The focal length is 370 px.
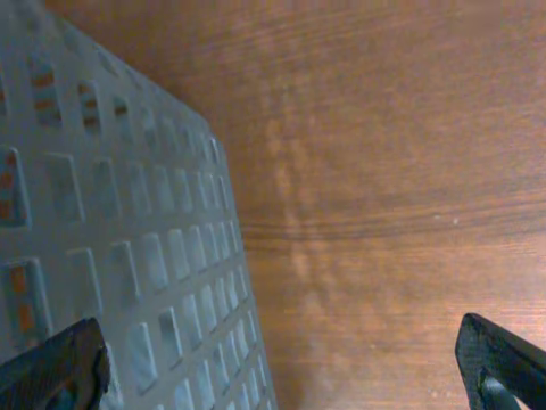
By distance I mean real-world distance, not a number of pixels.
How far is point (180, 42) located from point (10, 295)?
1.054ft

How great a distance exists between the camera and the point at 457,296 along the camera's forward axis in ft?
0.95

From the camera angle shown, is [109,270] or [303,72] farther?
[303,72]

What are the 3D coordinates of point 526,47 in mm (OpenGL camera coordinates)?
(190, 118, -268)

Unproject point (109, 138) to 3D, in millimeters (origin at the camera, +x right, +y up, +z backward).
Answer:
(-76, 31, -174)

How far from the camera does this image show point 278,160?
0.34 meters

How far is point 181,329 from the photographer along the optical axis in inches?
7.63

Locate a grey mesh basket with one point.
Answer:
(55, 205)

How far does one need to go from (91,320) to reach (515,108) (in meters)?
0.31

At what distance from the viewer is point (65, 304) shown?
12.2 centimetres

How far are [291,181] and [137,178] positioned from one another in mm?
167

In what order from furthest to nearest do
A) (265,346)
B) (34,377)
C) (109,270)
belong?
(265,346)
(109,270)
(34,377)

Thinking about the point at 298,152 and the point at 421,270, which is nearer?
the point at 421,270

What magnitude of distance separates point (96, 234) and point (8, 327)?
0.166 feet

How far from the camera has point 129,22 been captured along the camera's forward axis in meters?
0.39

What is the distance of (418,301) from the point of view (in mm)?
299

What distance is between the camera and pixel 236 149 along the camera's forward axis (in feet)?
1.15

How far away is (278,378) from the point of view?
34.2cm
